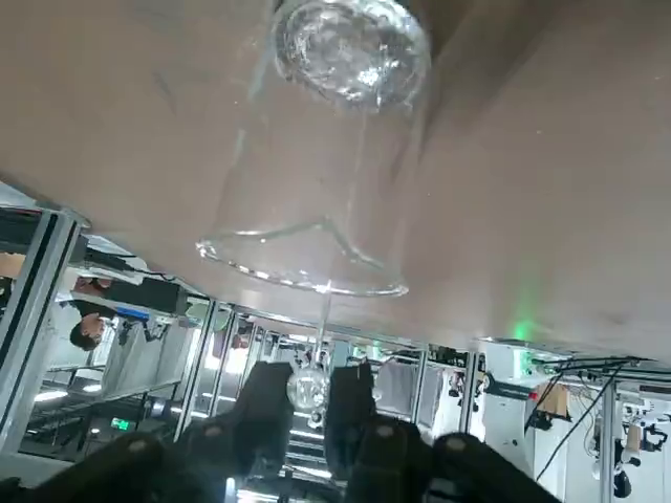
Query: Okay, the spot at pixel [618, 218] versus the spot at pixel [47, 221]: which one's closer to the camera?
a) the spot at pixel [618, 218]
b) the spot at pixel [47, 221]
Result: a) the spot at pixel [618, 218]
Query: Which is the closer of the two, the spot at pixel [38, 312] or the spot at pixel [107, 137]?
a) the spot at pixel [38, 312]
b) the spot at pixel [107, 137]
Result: b) the spot at pixel [107, 137]
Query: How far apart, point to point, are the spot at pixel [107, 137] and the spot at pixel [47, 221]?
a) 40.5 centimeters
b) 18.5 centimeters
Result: a) 40.5 centimeters
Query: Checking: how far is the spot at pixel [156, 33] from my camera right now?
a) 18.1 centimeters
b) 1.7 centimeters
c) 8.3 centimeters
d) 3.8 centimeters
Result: a) 18.1 centimeters
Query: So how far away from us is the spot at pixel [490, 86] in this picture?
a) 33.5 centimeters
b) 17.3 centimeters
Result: b) 17.3 centimeters
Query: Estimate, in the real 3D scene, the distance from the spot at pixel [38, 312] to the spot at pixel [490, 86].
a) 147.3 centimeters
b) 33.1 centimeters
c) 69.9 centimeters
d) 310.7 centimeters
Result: c) 69.9 centimeters
